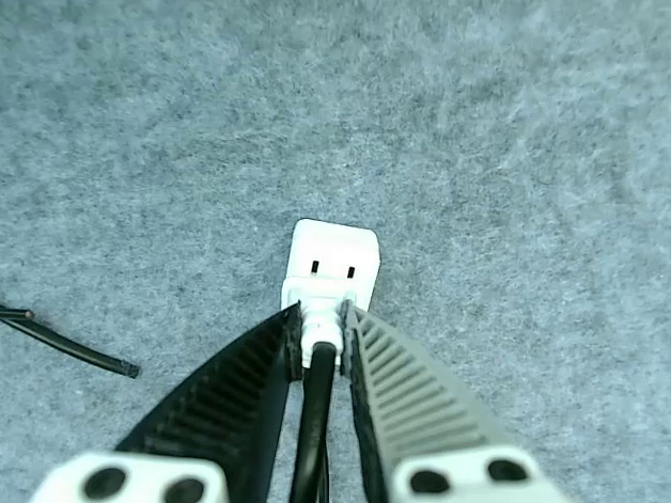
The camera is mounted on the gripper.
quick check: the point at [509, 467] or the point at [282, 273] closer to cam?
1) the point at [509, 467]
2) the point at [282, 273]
1
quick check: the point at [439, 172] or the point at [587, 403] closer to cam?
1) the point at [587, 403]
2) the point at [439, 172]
2
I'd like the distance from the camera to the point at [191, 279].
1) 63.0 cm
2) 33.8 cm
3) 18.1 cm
3
